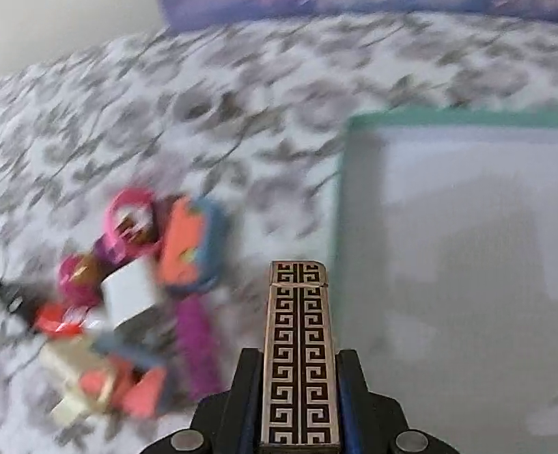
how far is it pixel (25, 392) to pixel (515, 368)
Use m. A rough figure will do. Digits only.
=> 0.35
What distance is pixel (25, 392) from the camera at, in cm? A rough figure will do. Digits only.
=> 28
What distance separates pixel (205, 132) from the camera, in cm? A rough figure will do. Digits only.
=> 36
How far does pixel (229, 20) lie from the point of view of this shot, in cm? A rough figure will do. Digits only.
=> 48
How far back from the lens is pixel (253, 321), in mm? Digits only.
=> 264
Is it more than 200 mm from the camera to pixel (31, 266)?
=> yes
